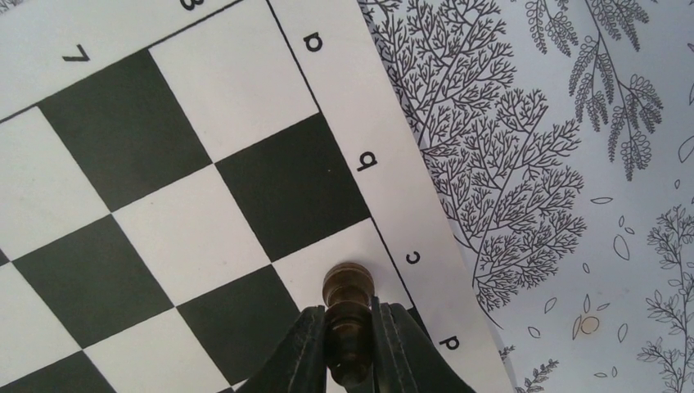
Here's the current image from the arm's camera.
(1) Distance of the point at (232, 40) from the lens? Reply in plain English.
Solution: Around 10.0 centimetres.
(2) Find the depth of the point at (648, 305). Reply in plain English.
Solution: Maybe 13.1 centimetres.
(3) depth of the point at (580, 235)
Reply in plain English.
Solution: That's 12.2 centimetres.
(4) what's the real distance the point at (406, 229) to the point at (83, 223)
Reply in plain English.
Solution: It's about 10.4 centimetres.
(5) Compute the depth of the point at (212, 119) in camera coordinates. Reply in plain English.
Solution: That's 10.5 centimetres.
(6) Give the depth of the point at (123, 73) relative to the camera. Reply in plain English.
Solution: Roughly 10.0 centimetres.
